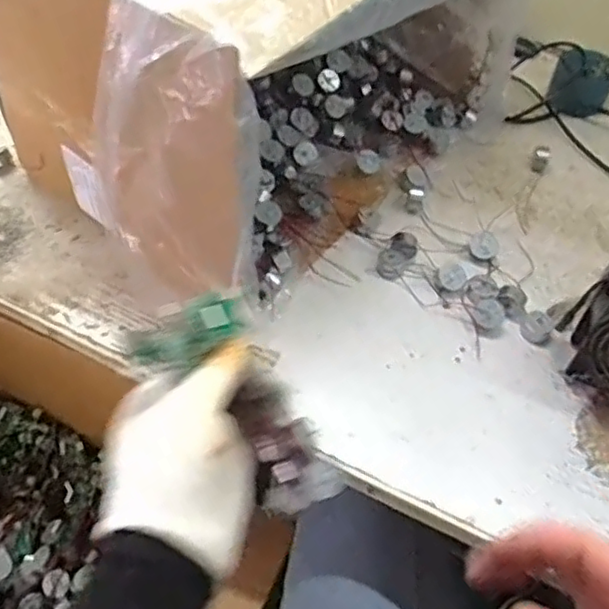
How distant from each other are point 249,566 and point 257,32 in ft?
1.38

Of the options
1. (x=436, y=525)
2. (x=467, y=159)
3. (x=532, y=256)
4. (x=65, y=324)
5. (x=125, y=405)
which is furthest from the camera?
(x=467, y=159)

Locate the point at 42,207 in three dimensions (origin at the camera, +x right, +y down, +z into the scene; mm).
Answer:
(-245, -92, 602)

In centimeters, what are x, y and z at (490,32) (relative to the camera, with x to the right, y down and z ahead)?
(18.2, -26.7, 62.1)

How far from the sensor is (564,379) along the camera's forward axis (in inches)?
20.27

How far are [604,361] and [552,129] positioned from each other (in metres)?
0.30

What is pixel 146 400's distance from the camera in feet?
1.19

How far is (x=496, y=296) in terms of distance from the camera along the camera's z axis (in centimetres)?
54.4

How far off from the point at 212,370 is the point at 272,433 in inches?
3.57

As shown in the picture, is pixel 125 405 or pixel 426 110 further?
pixel 426 110

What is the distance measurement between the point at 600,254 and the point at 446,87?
240 mm

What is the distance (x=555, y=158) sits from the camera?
652 millimetres

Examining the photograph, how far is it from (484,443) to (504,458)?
1.7 centimetres

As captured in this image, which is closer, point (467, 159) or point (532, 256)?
point (532, 256)

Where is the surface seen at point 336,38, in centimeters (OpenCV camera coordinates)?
(2.0, -16.5, 39.2)

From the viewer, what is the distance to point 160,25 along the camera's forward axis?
34.4 cm

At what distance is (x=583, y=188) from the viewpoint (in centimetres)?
64.4

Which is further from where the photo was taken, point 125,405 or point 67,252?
point 67,252

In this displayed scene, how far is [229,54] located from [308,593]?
1.255 feet

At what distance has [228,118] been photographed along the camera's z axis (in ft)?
1.17

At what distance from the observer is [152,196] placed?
0.43 m

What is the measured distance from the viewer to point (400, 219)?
0.61m

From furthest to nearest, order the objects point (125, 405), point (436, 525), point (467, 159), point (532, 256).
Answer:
point (467, 159) > point (532, 256) > point (436, 525) > point (125, 405)
